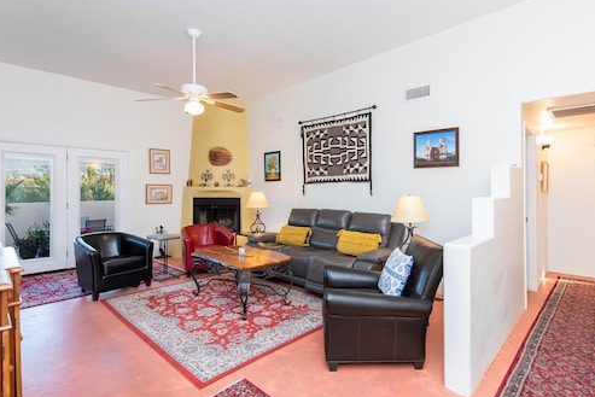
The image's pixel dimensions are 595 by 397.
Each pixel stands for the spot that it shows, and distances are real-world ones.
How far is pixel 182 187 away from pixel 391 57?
15.1 ft

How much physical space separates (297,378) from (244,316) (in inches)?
44.6

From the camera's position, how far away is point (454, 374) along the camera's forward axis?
6.69 ft

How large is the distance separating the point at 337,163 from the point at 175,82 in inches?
121

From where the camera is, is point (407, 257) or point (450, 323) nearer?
point (450, 323)

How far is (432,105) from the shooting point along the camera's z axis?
401 centimetres

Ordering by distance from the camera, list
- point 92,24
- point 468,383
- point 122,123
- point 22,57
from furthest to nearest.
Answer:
point 122,123, point 22,57, point 92,24, point 468,383

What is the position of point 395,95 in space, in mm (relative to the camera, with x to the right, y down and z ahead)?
(1362, -1420, 4387)

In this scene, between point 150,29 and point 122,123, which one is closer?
point 150,29

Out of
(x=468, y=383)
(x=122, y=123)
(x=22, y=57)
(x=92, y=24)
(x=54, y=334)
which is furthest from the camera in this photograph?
(x=122, y=123)

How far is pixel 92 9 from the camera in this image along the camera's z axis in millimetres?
3444

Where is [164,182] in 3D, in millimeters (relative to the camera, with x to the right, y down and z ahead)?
(-2576, -310, 6463)

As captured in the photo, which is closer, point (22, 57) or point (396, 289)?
point (396, 289)

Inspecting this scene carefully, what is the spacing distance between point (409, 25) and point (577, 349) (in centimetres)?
362

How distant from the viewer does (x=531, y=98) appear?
3.19 m

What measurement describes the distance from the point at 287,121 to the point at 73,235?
13.5 ft

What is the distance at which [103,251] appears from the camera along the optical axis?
460 centimetres

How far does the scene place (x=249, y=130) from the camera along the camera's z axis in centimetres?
684

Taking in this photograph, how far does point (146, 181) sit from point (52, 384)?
441 cm

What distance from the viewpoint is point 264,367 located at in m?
2.41

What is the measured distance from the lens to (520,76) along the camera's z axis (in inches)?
128

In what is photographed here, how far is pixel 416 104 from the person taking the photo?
418 centimetres

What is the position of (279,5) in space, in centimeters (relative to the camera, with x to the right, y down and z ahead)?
(-18, -200, 334)
